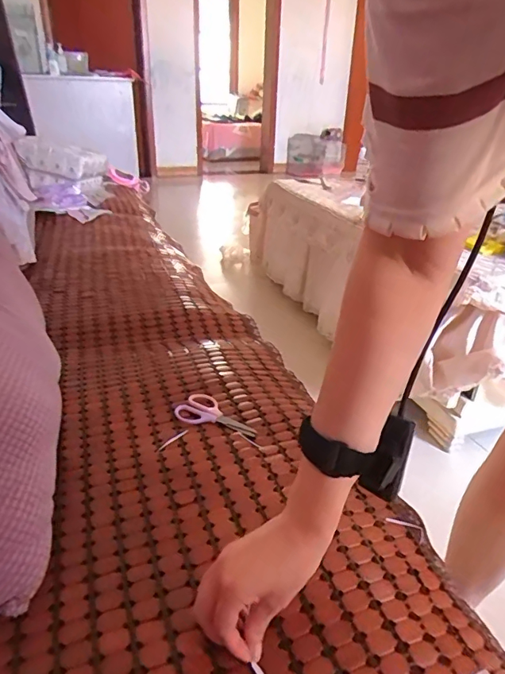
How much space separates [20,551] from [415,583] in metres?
0.350

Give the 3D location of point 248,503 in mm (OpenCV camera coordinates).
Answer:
(-5, 178, 490)

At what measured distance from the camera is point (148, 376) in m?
0.708

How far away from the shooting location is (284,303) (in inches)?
86.97

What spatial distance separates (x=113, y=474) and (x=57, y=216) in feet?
3.661

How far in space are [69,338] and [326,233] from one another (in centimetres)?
98.4

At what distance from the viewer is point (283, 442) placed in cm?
57.3

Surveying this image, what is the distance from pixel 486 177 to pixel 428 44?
0.284ft

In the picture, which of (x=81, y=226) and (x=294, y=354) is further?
(x=294, y=354)

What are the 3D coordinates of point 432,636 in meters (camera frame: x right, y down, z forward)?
(0.150, 0.249, 0.382)

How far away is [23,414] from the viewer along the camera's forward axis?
43.8 centimetres

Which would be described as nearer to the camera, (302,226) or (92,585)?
(92,585)

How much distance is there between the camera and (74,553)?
1.438ft

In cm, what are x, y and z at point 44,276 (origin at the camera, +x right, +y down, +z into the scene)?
(-46.8, -13.5, 103.3)

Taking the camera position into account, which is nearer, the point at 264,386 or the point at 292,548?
the point at 292,548

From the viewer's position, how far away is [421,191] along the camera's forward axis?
0.875ft

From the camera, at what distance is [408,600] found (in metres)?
0.407

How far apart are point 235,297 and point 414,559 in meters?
1.993

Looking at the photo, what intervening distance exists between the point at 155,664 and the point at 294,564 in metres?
0.132

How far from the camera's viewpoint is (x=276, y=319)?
7.180 feet

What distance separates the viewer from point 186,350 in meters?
0.817

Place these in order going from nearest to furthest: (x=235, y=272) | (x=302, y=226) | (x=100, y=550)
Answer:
(x=100, y=550) → (x=302, y=226) → (x=235, y=272)

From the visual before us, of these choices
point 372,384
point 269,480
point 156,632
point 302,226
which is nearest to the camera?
point 372,384
